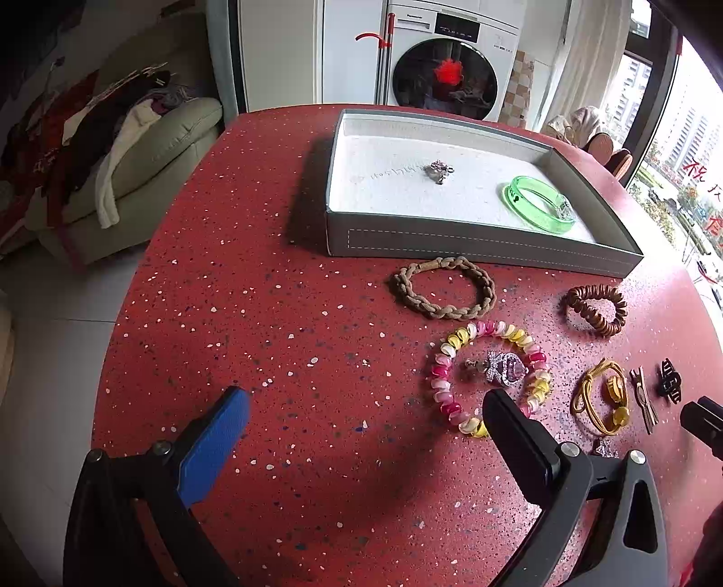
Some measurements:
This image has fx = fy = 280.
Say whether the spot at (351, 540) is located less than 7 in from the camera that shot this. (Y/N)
Y
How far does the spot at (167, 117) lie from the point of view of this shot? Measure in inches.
about 21.8 in
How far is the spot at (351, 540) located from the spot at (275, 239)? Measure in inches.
about 7.3 in
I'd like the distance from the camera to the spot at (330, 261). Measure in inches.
about 6.8 in
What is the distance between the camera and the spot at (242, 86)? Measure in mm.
about 690 mm
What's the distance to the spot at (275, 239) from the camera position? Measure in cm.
about 18.4 cm
